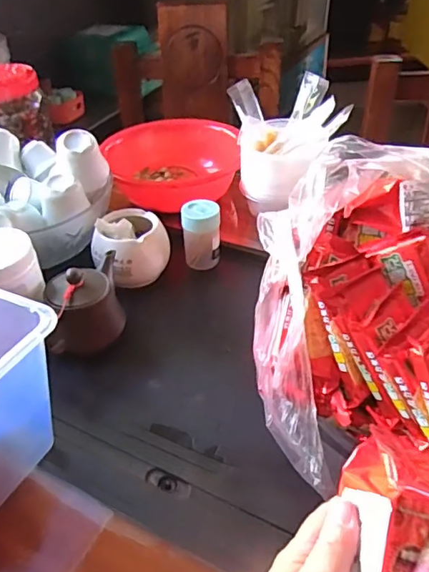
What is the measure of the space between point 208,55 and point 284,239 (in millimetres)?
1125

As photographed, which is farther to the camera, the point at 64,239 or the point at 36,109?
the point at 36,109

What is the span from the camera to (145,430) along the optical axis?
49.5cm

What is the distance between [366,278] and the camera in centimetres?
40.4

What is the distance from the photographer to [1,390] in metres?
0.373

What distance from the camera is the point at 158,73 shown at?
1.399 meters

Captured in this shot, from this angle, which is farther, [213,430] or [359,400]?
[213,430]

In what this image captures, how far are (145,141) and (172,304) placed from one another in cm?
32.3

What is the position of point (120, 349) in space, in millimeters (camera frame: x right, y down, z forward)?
(-107, 73, 574)

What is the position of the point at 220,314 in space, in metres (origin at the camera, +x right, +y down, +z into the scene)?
(0.007, 0.037, 0.645)

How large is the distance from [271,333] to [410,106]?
1177 millimetres

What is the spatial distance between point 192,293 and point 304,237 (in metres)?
0.304

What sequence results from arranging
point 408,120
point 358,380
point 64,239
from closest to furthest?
point 358,380, point 64,239, point 408,120

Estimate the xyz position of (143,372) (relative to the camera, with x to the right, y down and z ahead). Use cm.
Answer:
(-7.8, 9.5, 55.5)

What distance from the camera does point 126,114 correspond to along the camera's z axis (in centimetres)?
148.6

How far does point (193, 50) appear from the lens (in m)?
1.364

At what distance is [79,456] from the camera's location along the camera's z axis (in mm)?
468

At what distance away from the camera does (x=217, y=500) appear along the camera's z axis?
1.426 ft

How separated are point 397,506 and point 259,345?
168mm

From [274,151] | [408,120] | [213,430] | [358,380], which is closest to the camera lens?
[358,380]

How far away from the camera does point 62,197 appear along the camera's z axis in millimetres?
646

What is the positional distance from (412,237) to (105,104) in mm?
1889

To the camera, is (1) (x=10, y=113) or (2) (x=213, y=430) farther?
(1) (x=10, y=113)
